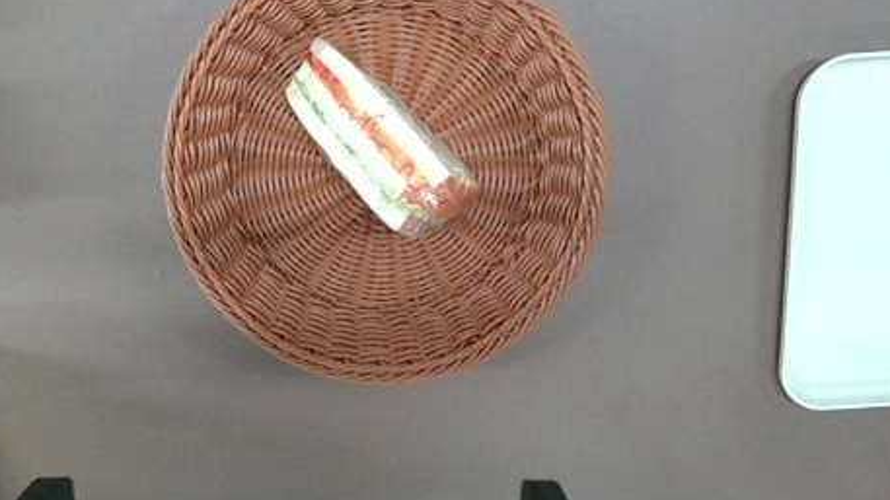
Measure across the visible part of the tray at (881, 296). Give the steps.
Actual size ≈ 26.6 cm
Opposite edges: (878, 53), (878, 405)
Apparent size = 405 - 53 = 352 px
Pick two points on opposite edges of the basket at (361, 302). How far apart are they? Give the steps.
Actual size ≈ 28.9 cm
Opposite edges: (164, 161), (606, 161)
Apparent size = 606 - 164 = 442 px
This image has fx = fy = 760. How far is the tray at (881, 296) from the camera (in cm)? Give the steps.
Depth = focal length · actual size / apparent size = 760 · 26.6 / 352 = 57.4 cm
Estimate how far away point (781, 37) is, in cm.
52.2
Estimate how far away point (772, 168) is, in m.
0.543
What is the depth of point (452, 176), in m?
0.425
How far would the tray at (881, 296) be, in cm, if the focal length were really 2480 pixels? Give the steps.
Depth = focal length · actual size / apparent size = 2480 · 26.6 / 352 = 187.4 cm
